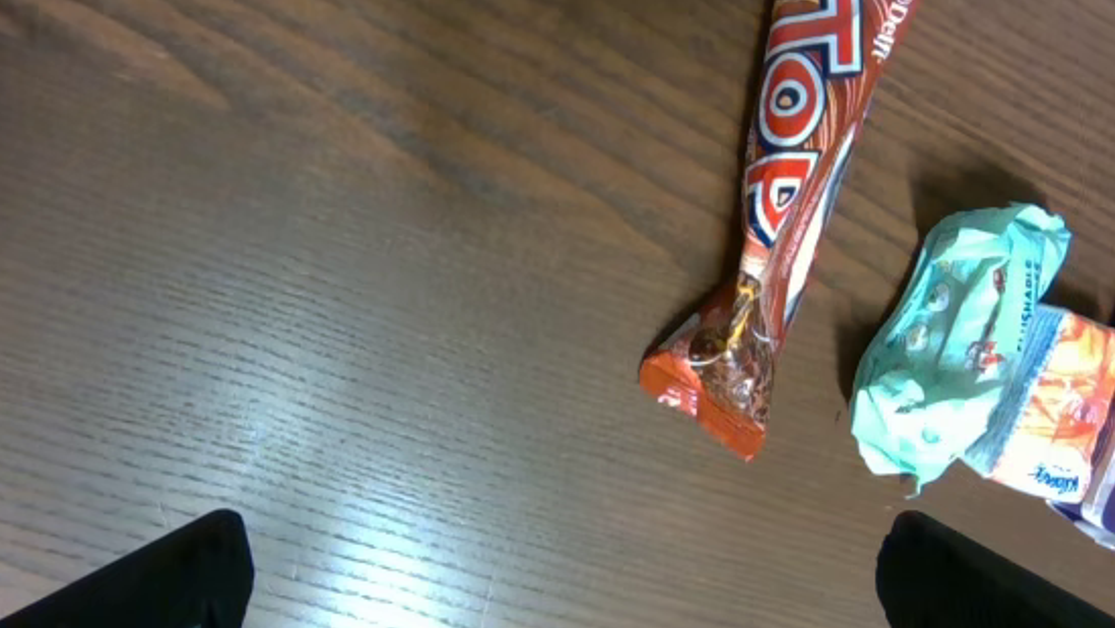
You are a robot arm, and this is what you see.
How long is the teal packet at (945, 352) in metres? Reply in plain English.
Answer: Approximately 0.109 m.
I want to know how far the orange packet at (845, 1) is from the teal packet at (945, 352). (in metres) Reply in plain English.
Answer: Best guess: 0.129 m.
